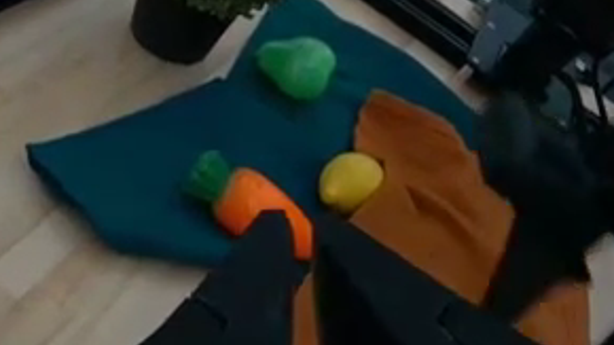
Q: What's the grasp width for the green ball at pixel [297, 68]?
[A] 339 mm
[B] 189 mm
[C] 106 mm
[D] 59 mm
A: [D]
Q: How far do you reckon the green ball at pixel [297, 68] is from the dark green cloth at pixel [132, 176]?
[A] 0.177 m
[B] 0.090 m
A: [A]
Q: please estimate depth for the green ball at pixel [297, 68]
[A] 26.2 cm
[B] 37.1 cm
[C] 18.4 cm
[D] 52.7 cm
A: [D]
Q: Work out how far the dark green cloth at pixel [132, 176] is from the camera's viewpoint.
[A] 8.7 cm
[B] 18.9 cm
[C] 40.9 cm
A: [C]
